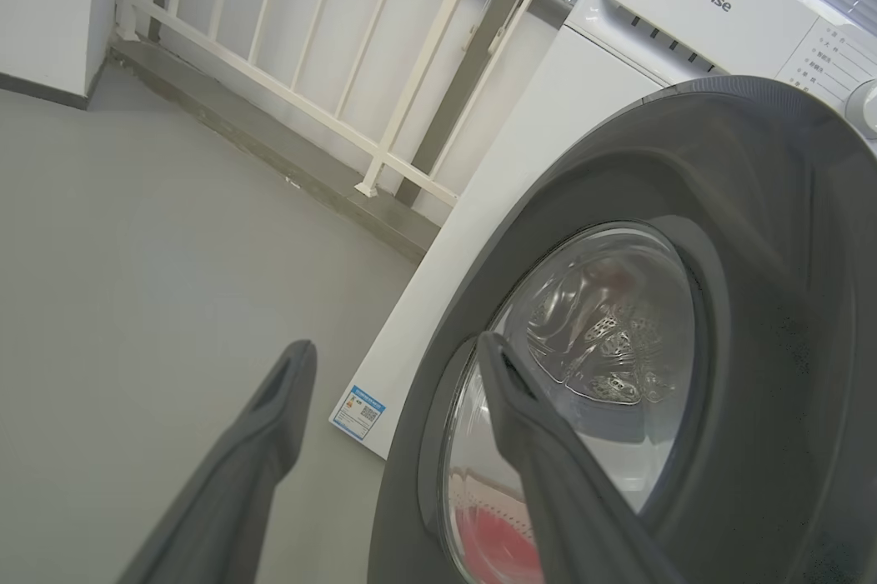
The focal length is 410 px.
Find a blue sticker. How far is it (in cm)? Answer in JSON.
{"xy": [360, 411], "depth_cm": 66.8}
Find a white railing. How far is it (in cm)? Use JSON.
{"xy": [398, 116], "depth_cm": 112.9}
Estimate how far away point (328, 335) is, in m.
0.854
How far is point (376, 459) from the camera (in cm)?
69.0
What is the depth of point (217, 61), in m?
1.311
